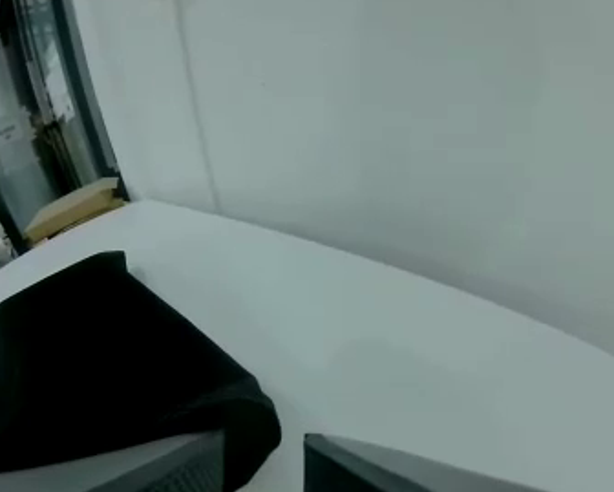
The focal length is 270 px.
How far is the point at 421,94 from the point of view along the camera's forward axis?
30.8 cm

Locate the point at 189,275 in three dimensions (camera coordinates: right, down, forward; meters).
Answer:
(-0.146, 0.033, 0.322)

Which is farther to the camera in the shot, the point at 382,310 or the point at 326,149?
the point at 326,149

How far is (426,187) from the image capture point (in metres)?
0.352

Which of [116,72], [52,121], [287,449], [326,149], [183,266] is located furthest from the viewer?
[52,121]

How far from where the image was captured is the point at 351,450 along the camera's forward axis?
0.082m

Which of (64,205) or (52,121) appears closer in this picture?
(64,205)

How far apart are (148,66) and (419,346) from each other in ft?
2.247

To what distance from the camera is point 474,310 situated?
0.770 feet

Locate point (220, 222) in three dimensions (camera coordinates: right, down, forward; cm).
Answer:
(-14.8, -4.4, 46.7)

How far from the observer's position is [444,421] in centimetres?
14.7

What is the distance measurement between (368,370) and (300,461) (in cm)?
8.3

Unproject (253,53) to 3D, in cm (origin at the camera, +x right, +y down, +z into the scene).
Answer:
(-7.2, -29.4, 38.7)

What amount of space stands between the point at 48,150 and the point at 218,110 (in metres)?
2.828

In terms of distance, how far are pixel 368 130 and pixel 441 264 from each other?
0.672ft

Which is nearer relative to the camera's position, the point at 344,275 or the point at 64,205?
the point at 344,275

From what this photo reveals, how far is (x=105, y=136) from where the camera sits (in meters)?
1.331

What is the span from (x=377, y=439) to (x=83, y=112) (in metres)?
1.883

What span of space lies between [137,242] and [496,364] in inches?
20.31

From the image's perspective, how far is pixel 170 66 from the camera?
1.549 ft

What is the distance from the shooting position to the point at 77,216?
24.37 inches

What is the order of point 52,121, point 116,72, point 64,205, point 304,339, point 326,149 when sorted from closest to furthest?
point 304,339
point 326,149
point 116,72
point 64,205
point 52,121

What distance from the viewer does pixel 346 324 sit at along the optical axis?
0.232m
